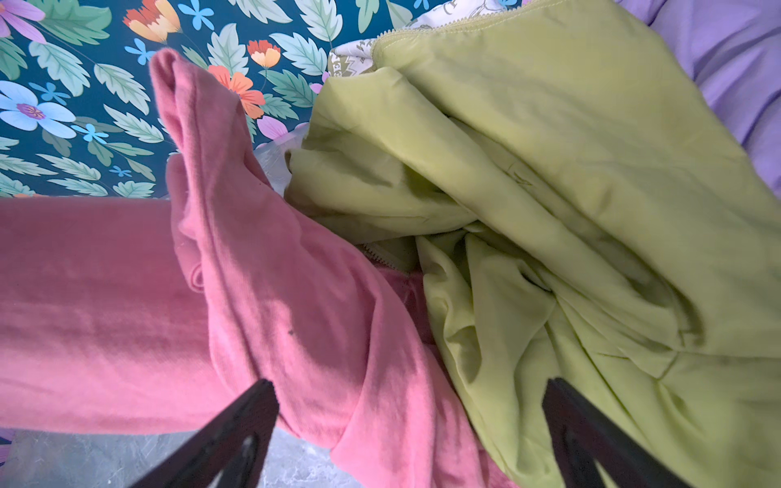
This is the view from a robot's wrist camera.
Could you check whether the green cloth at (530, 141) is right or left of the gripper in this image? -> Right
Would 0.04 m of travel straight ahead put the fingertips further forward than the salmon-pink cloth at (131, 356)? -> Yes
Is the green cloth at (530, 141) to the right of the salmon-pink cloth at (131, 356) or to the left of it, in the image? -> Right
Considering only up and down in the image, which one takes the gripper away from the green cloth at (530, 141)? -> Down
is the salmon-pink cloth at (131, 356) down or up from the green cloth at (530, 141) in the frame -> Down
